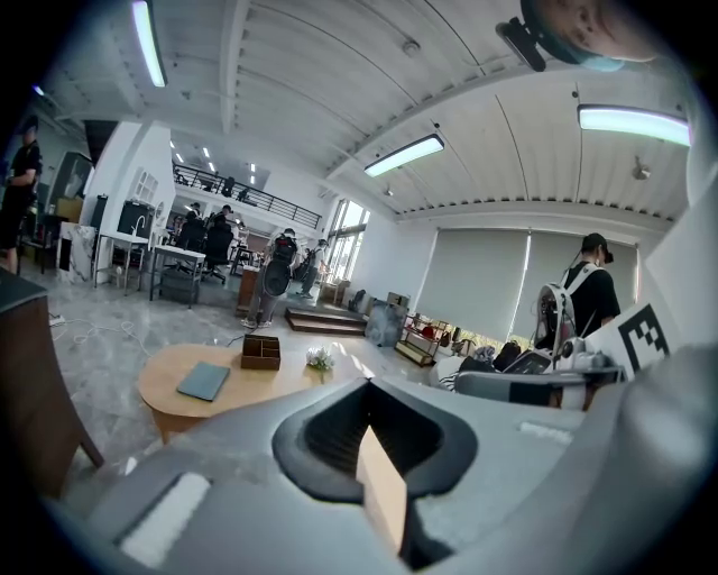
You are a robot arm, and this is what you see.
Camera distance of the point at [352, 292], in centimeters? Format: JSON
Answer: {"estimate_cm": 445.3}
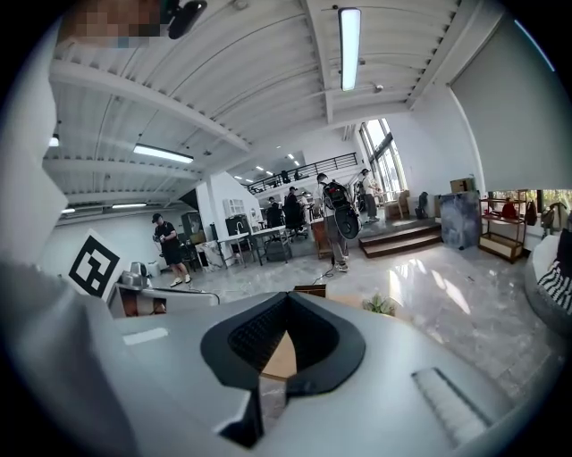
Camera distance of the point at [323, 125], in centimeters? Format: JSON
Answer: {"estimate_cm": 226.6}
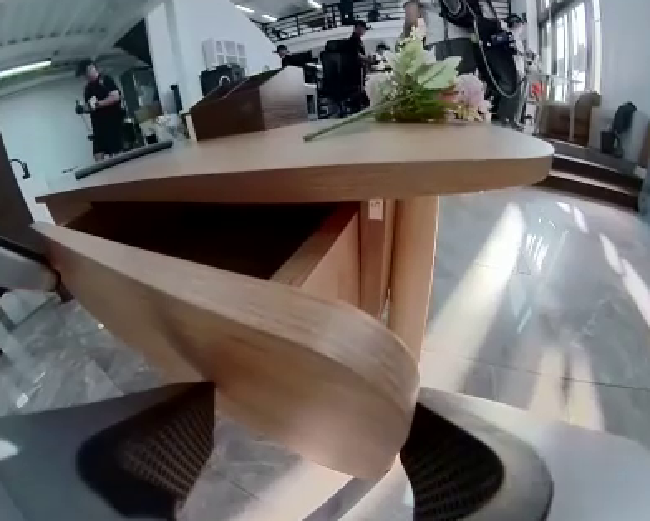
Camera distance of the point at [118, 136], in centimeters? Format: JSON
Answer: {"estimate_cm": 260.1}
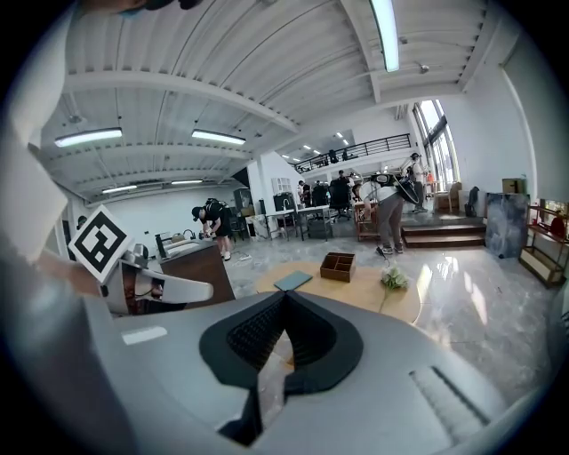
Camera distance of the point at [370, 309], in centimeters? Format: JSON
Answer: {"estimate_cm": 46.9}
